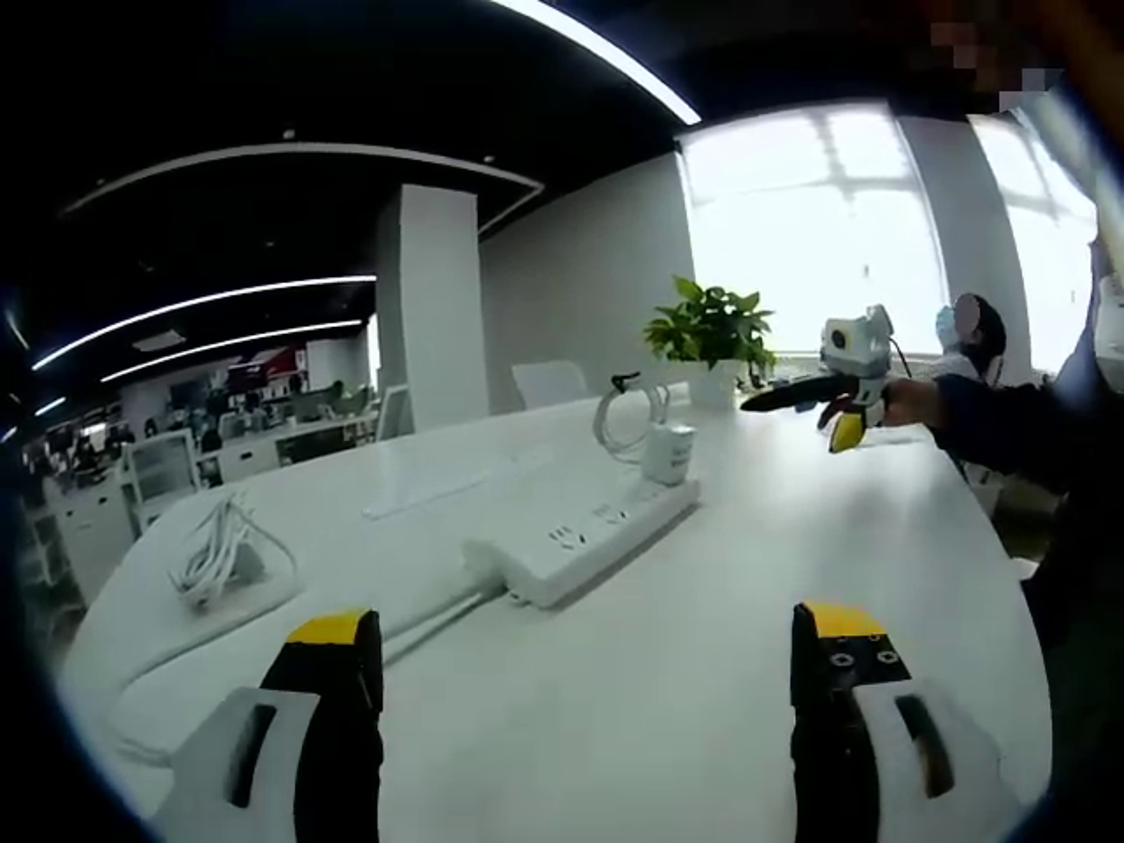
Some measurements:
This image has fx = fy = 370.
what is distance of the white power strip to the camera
Roughly 242 mm from the viewpoint.
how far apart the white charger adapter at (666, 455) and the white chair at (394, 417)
Estimated: 1691 mm.
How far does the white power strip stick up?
It stands 31 mm high.
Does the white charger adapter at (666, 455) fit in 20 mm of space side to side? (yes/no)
no
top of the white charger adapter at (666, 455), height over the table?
Its top is 78 mm up.
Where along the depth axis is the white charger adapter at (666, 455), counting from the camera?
321 mm or so.
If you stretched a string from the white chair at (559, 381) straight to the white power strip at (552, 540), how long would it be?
About 1428 mm, straight-line.
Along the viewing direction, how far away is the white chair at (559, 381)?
1631 mm from the camera.
